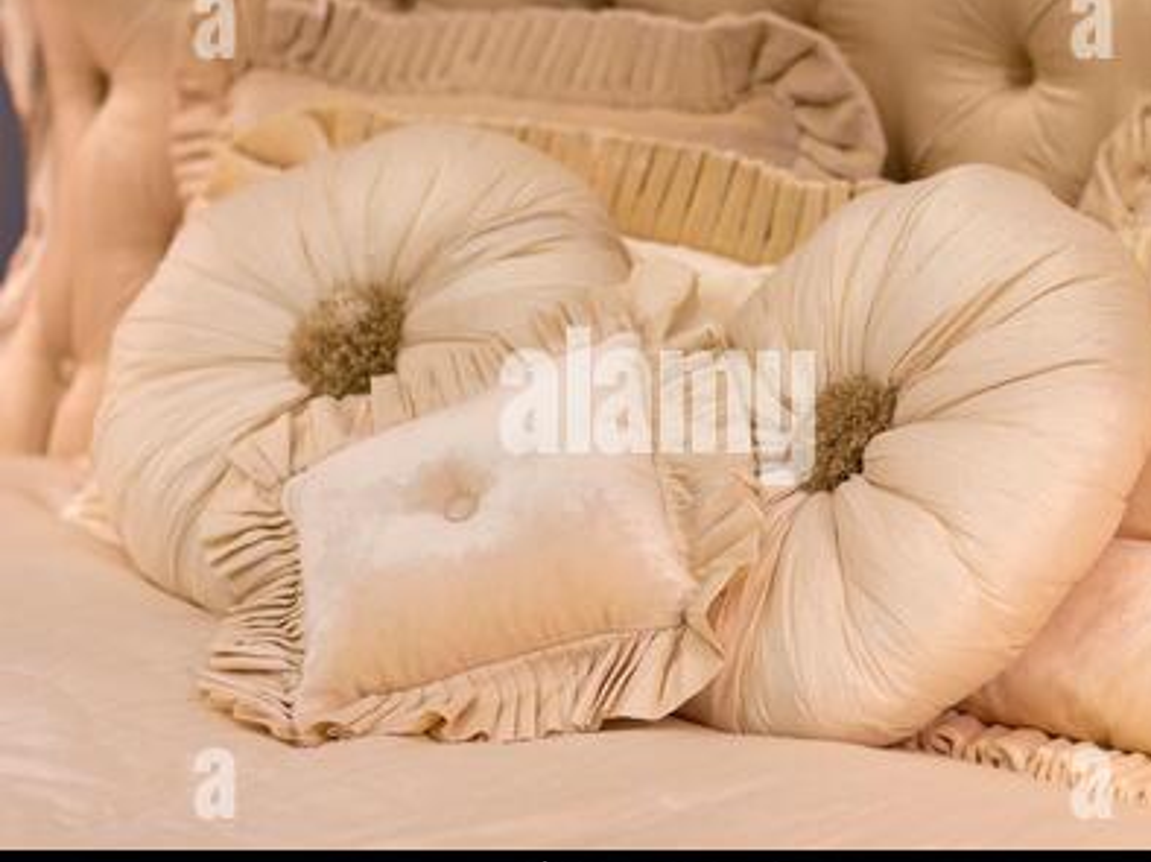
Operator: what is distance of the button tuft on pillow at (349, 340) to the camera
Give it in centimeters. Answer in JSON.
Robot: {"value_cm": 211.0}
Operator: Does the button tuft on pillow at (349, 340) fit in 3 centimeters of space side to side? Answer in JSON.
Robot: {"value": false}
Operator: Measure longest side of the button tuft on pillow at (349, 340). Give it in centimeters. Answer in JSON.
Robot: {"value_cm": 10.4}
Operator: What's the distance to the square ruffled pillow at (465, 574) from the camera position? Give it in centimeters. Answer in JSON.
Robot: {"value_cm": 188.5}
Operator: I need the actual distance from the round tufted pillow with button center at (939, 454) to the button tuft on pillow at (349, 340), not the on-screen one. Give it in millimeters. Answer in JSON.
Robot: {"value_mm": 505}
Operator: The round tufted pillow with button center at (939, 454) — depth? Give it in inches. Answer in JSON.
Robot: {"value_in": 73.2}
